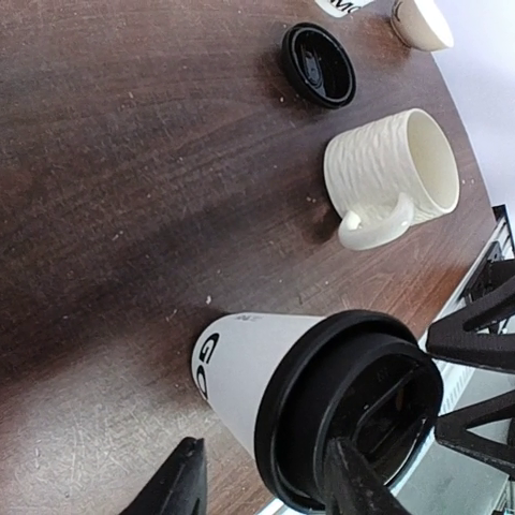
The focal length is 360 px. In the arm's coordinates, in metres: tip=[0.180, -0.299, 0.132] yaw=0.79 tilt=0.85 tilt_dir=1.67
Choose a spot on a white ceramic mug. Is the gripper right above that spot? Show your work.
White ceramic mug: at (390, 168)
Where the gripper would land: (141, 393)
Gap right in the image ≈ 0.148 m
Gap up in the image ≈ 0.153 m
Image right, in the arm's axes = (cos(yaw), sin(yaw)) = (cos(0.79), sin(0.79)) = (0.704, 0.710)
Image up, in the arm's axes = (-sin(yaw), cos(yaw)) = (-0.710, 0.704)
Move = gap right × image right + gap up × image up = 0.148 × (0.704, 0.710) + 0.153 × (-0.710, 0.704) = (-0.004, 0.213) m
New position = tip + move = (0.180, -0.299) + (-0.004, 0.213) = (0.176, -0.086) m
Length of the move = √((-0.004)² + 0.213²) = 0.213 m
Lined up (within 0.02 m)? 0.213 ≥ 0.02, so no
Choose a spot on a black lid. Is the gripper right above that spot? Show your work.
Black lid: at (315, 63)
Where the gripper would land: (141, 393)
Gap right in the image ≈ 0.134 m
Gap up in the image ≈ 0.287 m
Image right, in the arm's axes = (cos(yaw), sin(yaw)) = (cos(0.79), sin(0.79)) = (0.704, 0.710)
Image up, in the arm's axes = (-sin(yaw), cos(yaw)) = (-0.710, 0.704)
Move = gap right × image right + gap up × image up = 0.134 × (0.704, 0.710) + 0.287 × (-0.710, 0.704) = (-0.109, 0.297) m
New position = tip + move = (0.180, -0.299) + (-0.109, 0.297) = (0.071, -0.002) m
Length of the move = √((-0.109)² + 0.297²) = 0.316 m
Lined up (within 0.02 m)? 0.316 ≥ 0.02, so no
